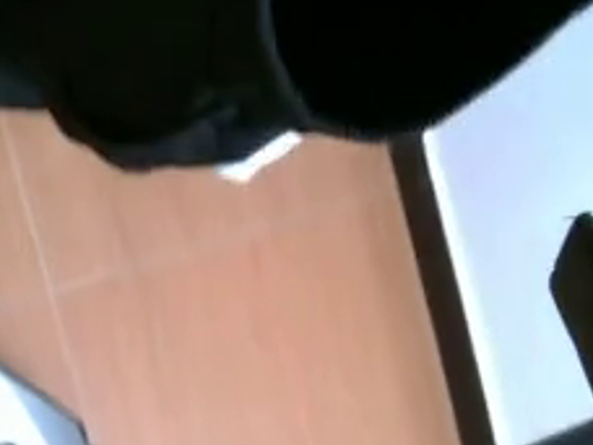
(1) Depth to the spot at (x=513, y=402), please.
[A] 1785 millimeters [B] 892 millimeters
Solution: A
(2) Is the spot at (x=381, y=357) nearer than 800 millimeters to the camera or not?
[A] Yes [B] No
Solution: B
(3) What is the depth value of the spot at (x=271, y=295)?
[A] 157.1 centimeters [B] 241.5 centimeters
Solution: A
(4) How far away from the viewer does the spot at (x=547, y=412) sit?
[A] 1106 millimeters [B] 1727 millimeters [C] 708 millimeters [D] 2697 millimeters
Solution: B
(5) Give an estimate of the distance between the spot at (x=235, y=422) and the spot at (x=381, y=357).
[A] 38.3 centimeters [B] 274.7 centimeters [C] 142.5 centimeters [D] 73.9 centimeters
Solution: A
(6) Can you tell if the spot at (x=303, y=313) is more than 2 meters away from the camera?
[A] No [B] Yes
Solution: A
